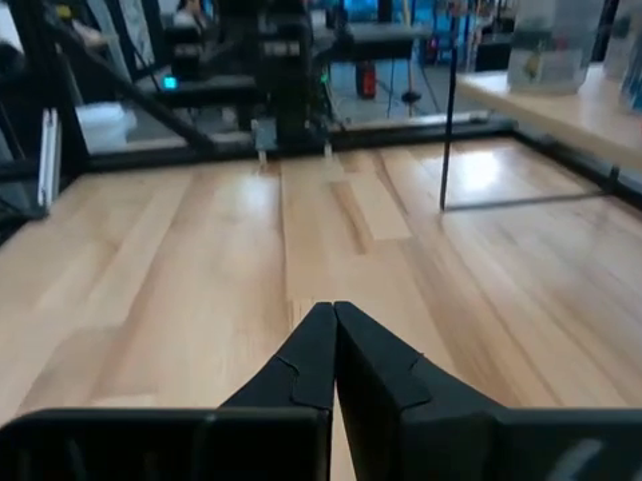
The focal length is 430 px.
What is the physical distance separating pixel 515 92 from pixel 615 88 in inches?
2.86

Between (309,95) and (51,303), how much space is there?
1.569ft

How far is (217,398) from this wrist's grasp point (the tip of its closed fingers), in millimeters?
203

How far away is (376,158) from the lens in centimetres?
69.1

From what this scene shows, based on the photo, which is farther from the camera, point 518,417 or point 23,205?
point 23,205

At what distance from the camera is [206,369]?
11.97 inches

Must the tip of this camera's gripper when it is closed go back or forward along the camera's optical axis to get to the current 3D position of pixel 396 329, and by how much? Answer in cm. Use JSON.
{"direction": "forward", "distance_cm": 22.4}

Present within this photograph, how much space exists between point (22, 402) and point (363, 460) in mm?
301

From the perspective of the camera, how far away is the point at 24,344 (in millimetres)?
334

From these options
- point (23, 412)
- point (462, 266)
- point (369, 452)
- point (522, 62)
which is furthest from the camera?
point (462, 266)

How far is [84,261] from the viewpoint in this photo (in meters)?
0.449

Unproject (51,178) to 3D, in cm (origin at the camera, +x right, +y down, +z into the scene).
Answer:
(-40.1, -9.2, 61.8)

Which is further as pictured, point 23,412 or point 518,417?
point 23,412

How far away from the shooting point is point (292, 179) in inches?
24.75

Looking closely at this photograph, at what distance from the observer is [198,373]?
300 millimetres

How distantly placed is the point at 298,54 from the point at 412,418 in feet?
1.743

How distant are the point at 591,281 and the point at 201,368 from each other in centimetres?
32.7

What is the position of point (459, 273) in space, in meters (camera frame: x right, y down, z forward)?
(0.123, 0.029, 0.395)

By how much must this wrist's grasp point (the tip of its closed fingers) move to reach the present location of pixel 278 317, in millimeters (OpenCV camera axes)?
(-39, 44, 243)

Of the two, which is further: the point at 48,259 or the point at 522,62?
the point at 48,259

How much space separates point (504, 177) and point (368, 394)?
58.1 cm

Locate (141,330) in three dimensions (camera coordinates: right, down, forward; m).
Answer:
(-0.147, 0.074, 0.344)

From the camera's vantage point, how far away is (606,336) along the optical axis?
318 mm

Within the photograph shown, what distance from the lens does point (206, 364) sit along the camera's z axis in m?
0.308

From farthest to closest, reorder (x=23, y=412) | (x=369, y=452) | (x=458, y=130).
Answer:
(x=458, y=130) → (x=23, y=412) → (x=369, y=452)

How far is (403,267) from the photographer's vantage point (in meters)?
0.408

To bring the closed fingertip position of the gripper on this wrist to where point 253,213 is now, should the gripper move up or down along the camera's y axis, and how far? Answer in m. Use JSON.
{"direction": "up", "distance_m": 0.053}
